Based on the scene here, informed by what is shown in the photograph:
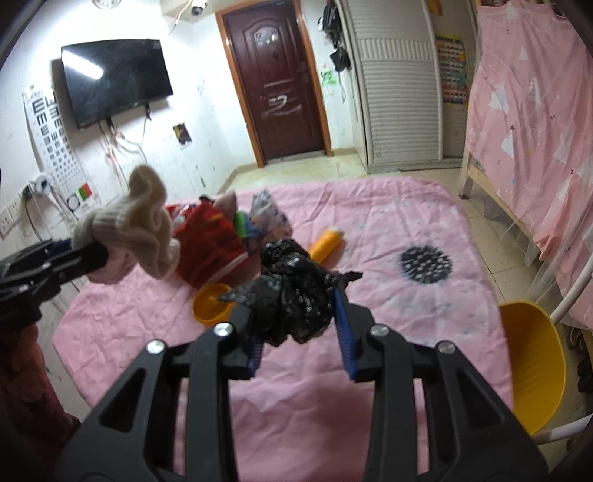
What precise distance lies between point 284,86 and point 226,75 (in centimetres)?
67.3

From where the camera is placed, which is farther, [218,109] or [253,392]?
[218,109]

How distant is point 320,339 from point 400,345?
0.102 metres

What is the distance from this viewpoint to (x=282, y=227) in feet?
0.772

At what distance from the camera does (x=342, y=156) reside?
96.61 inches

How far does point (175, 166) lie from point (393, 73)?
1.907 metres

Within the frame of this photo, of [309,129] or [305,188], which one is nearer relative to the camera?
[305,188]

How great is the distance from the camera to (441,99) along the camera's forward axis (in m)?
1.461

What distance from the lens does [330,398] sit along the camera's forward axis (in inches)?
4.73

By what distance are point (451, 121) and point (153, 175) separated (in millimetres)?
2355

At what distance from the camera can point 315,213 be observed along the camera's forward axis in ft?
0.953

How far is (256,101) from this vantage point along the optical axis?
2234mm

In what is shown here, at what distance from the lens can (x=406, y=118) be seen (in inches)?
64.52

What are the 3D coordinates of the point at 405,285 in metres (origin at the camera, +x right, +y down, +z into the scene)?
(0.091, 0.045, 0.180)

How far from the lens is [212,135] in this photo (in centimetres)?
215.0

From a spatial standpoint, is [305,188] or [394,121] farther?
[394,121]

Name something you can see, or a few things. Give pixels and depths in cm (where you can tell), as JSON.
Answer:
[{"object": "orange bottle", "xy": [326, 243], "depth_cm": 22.7}, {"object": "orange lid", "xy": [211, 304], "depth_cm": 19.6}, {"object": "crumpled black speckled bag", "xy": [293, 293], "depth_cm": 10.6}, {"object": "yellow bin", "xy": [537, 371]}]

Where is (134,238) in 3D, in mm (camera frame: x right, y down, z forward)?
(-87, 3, 97)
